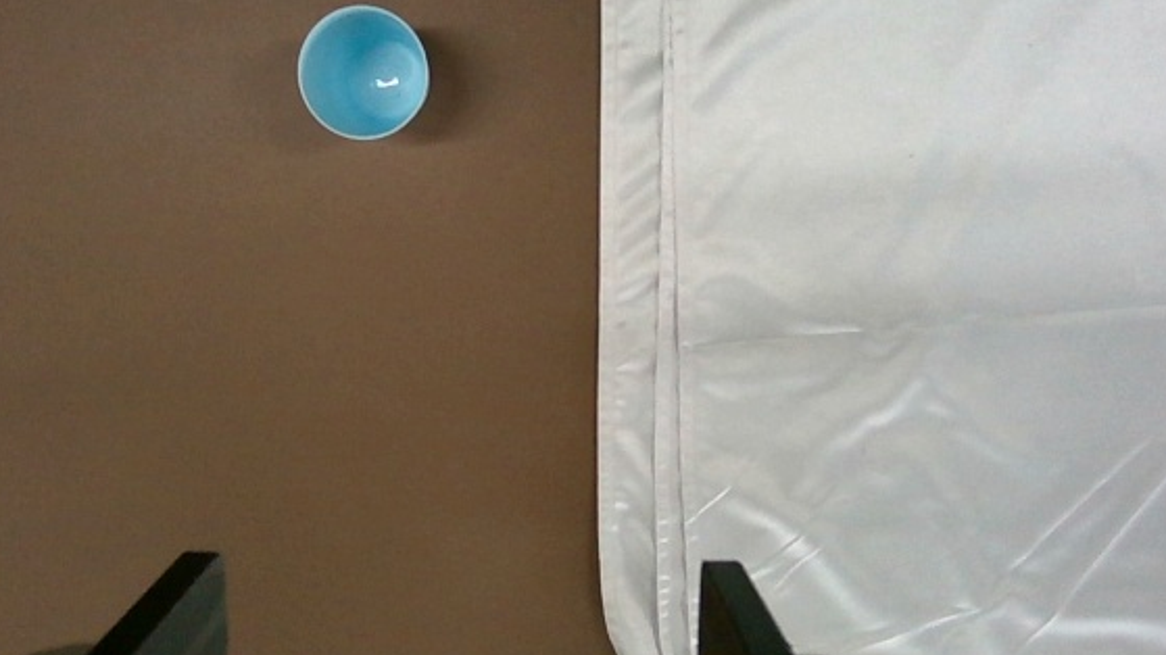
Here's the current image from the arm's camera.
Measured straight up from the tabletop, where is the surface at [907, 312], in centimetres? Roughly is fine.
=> about 0 centimeters
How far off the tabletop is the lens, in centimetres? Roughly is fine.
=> about 57 centimeters
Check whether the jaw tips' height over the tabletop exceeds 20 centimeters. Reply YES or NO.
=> YES
